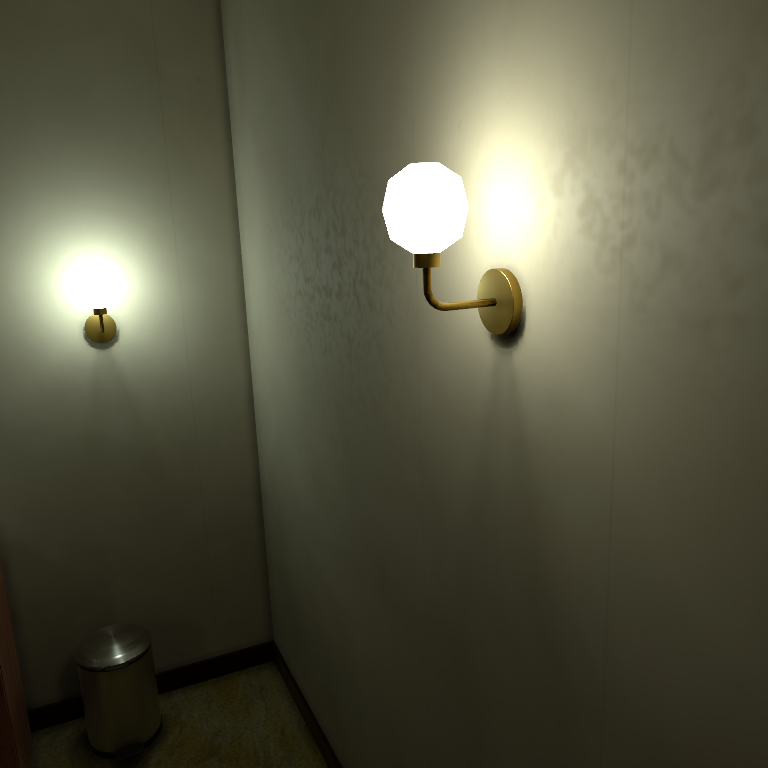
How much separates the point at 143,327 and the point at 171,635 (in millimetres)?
1189

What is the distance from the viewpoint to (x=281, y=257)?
208.7 cm

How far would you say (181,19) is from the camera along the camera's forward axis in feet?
7.54

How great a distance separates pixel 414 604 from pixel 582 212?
0.96 m

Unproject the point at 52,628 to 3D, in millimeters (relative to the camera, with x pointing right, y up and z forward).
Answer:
(-1179, -870, 2508)

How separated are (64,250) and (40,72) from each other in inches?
21.15

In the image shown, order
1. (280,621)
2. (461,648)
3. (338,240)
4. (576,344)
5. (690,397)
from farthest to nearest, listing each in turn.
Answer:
(280,621) → (338,240) → (461,648) → (576,344) → (690,397)

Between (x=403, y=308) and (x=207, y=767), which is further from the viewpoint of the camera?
(x=207, y=767)

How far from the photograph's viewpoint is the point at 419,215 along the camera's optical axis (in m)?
0.93

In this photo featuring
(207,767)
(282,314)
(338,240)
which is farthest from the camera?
(207,767)

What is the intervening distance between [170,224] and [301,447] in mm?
914

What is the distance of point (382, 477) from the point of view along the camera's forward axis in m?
1.60

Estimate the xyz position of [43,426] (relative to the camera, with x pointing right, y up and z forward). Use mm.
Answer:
(-1142, -142, 2364)

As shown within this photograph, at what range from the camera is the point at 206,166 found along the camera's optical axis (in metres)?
2.42

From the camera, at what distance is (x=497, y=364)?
3.630 feet

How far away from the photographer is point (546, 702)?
110.6 cm

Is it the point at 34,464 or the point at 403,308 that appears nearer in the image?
the point at 403,308

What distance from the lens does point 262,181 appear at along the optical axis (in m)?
2.16

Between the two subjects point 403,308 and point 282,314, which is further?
point 282,314

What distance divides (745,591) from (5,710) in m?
2.14

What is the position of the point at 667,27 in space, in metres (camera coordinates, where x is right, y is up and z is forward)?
(0.294, 0.370, 0.732)

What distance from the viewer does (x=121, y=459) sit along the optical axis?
2.49 meters

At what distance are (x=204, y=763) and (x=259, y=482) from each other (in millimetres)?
970
